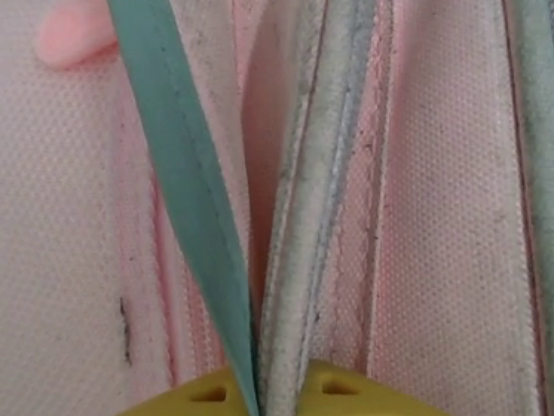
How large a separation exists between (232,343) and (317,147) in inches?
1.21

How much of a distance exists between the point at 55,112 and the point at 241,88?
0.05m

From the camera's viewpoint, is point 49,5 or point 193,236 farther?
point 49,5

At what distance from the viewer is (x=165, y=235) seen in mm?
120

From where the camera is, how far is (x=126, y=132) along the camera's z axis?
4.87 inches

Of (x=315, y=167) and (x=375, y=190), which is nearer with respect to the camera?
(x=315, y=167)

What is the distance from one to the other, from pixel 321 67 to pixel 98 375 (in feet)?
0.26

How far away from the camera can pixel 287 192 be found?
84 mm

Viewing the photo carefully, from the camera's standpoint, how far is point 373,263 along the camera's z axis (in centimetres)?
10.6

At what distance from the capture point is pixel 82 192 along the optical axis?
0.408ft

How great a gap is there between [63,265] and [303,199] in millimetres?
66

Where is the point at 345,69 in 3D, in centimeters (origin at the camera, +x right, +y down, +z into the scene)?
(1.0, -2.1, 8.8)

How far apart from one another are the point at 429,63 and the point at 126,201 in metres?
0.07

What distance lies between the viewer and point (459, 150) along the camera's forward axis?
0.333 ft

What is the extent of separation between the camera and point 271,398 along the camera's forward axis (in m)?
0.08

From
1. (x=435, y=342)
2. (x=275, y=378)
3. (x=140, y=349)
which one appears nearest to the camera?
(x=275, y=378)

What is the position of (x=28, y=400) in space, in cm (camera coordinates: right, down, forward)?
(-5.2, 4.0, 12.3)

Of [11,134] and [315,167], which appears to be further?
[11,134]

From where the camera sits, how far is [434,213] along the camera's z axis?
10.2cm

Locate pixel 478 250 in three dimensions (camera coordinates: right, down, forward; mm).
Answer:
(33, 7, 97)

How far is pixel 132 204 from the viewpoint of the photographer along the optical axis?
0.12 m

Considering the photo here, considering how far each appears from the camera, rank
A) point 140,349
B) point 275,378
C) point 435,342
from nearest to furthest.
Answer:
point 275,378 < point 435,342 < point 140,349
